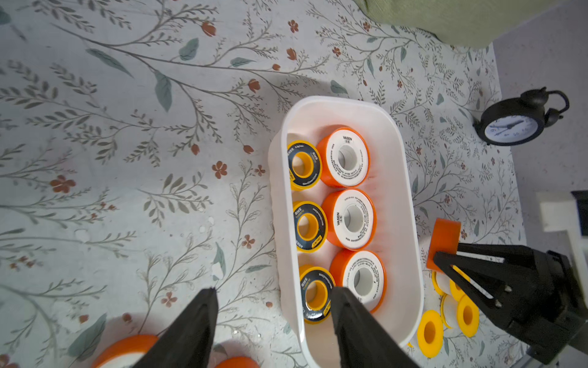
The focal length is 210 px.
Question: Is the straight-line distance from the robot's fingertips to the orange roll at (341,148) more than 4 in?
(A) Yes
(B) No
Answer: A

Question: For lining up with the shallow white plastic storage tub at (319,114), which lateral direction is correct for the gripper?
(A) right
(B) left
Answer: A

